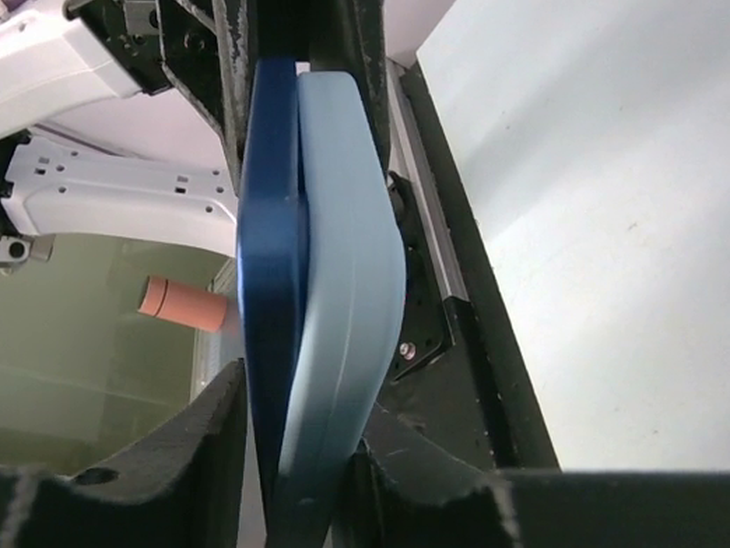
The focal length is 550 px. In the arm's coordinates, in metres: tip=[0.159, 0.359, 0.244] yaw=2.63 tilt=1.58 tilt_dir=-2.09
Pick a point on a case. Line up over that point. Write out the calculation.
Case: pixel (347, 246)
Going straight down, the gripper lands at: (726, 511)
Gap right in the image ≈ 0.071 m, ignoring height (the point only appears left of the landing spot because of the viewpoint)
Gap up in the image ≈ -0.033 m, ignoring height (the point only appears above the landing spot because of the viewpoint)
Image right, in the arm's axes = (cos(yaw), sin(yaw)) = (cos(2.63), sin(2.63)) = (-0.872, 0.490)
Image up, in the arm's axes = (-sin(yaw), cos(yaw)) = (-0.490, -0.872)
Move = gap right × image right + gap up × image up = 0.071 × (-0.872, 0.490) + (-0.033) × (-0.490, -0.872) = (-0.046, 0.064) m
Target = tip + move = (0.159, 0.359) + (-0.046, 0.064) = (0.113, 0.423) m
Distance to move = √((-0.046)² + 0.064²) = 0.079 m
Lined up before moving (within 0.02 m)? 0.079 ≥ 0.02, so no
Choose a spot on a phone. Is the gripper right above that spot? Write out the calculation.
Phone: pixel (267, 218)
Going straight down, the gripper lands at: (726, 511)
Gap right in the image ≈ 0.069 m, ignoring height (the point only appears left of the landing spot because of the viewpoint)
Gap up in the image ≈ -0.030 m, ignoring height (the point only appears above the landing spot because of the viewpoint)
Image right, in the arm's axes = (cos(yaw), sin(yaw)) = (cos(2.63), sin(2.63)) = (-0.872, 0.490)
Image up, in the arm's axes = (-sin(yaw), cos(yaw)) = (-0.490, -0.872)
Move = gap right × image right + gap up × image up = 0.069 × (-0.872, 0.490) + (-0.030) × (-0.490, -0.872) = (-0.045, 0.060) m
Target = tip + move = (0.159, 0.359) + (-0.045, 0.060) = (0.114, 0.419) m
Distance to move = √((-0.045)² + 0.060²) = 0.075 m
Lined up (within 0.02 m)? 0.075 ≥ 0.02, so no
